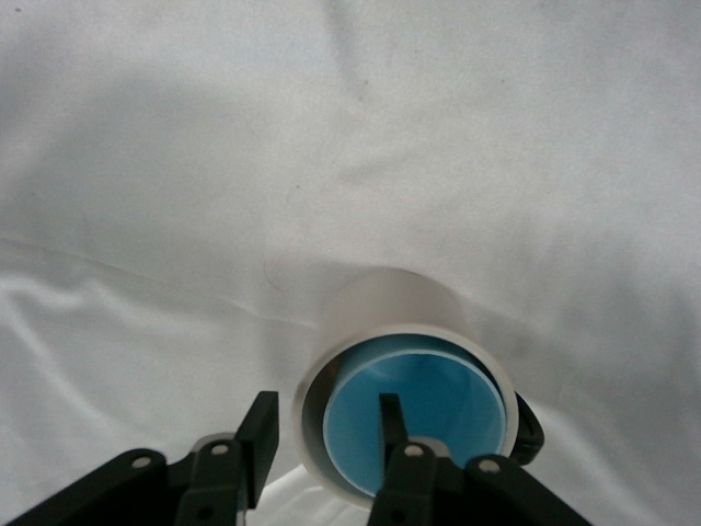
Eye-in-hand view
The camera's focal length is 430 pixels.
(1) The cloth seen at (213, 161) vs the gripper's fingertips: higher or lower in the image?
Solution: higher
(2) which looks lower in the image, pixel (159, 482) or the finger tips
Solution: pixel (159, 482)
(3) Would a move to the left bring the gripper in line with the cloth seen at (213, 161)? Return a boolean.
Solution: true
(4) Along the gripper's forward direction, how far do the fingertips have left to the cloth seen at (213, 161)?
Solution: about 74 millimeters
